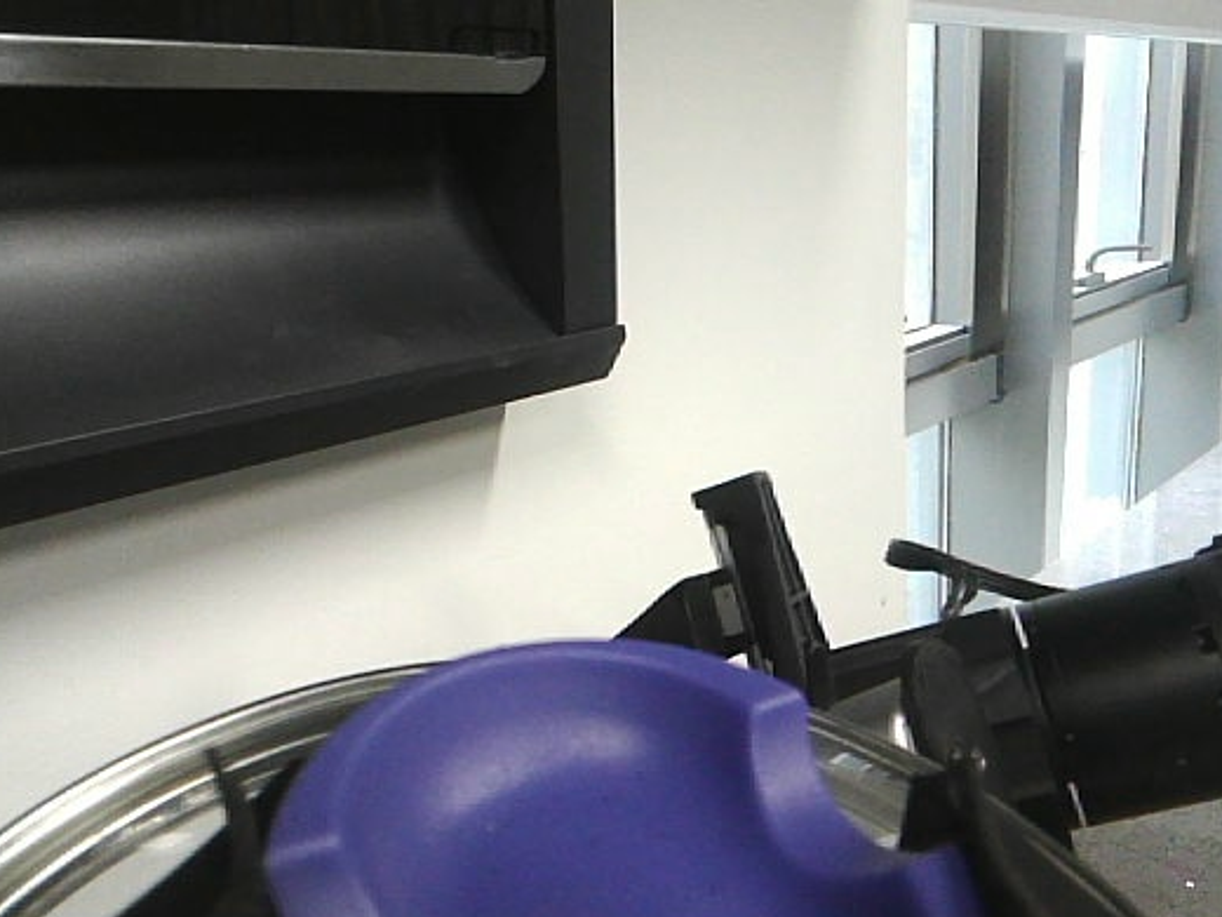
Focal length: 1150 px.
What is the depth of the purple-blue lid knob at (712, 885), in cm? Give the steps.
Actual span ≈ 5.3 cm
Edge pixels: (273, 885), (969, 885)
Apparent span = 969 − 273 = 696 px
Depth = focal length × actual span ÷ apparent span = 1150 × 5.3 ÷ 696 = 8.8 cm
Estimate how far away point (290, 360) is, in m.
0.408
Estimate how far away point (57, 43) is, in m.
0.320
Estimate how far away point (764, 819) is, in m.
0.099
